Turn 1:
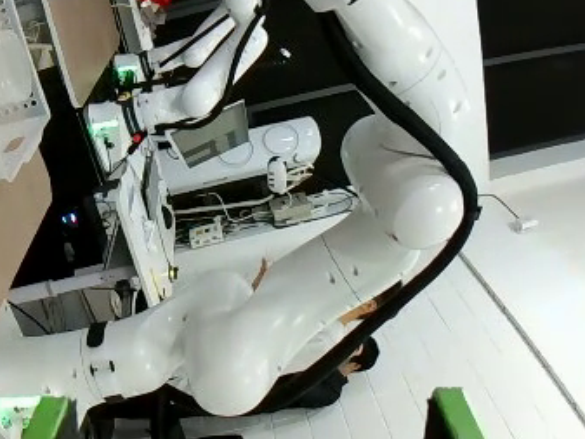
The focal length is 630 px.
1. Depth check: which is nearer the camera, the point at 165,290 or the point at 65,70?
The point at 65,70
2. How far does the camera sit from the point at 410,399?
3.21 m
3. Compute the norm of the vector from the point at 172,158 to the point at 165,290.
1.19 m
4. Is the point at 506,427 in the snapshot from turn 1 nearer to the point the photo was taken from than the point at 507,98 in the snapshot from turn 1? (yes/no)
Yes
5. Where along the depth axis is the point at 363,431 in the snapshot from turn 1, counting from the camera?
3.08 m
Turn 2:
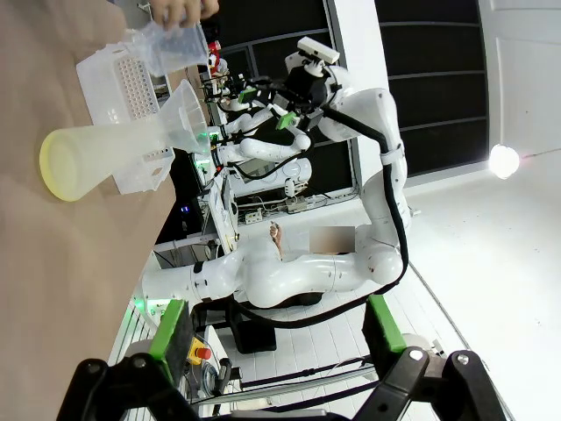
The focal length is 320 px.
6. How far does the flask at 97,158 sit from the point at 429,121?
5.30 m
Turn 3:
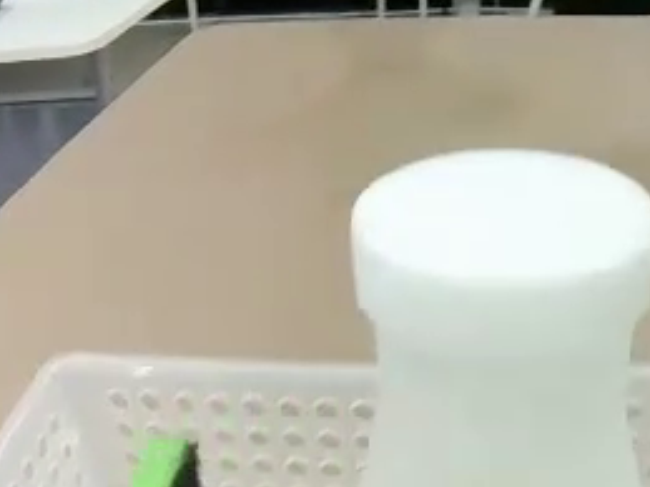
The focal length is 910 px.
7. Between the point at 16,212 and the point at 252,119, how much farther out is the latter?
0.14 m
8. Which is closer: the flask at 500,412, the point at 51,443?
The flask at 500,412
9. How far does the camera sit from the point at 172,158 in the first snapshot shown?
3.32 m
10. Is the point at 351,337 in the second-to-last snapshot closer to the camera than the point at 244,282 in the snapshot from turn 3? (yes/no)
No
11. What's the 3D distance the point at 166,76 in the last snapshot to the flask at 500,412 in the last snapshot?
0.80 m
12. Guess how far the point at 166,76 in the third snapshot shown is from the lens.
0.89 m
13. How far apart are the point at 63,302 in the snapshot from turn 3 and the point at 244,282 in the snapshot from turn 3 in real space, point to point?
0.10 m
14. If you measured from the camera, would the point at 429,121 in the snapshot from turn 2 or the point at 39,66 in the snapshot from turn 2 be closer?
The point at 39,66 in the snapshot from turn 2
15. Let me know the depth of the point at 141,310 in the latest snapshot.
0.47 m
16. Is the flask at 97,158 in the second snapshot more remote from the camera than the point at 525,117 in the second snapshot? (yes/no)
No
